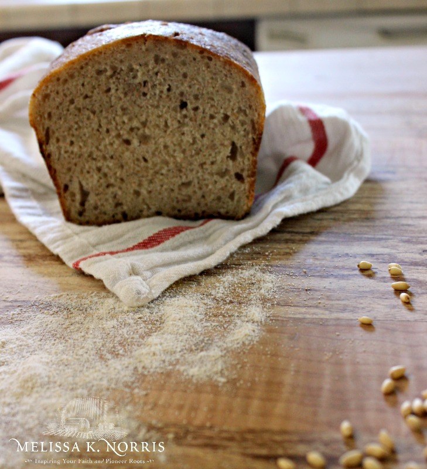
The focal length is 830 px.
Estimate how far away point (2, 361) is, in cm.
34.8
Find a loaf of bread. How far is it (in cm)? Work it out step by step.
Pixel: (150, 124)
Opposite edges: (34, 128), (263, 119)
Apparent size = sqrt((263 - 34)^2 + (128 - 119)^2) = 229 px
Physical size ≈ 11.3 cm
Depth = focal length * physical size / apparent size = 830 * 11.3 / 229 = 41.0 cm
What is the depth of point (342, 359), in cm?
34.2
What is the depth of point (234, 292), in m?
0.383
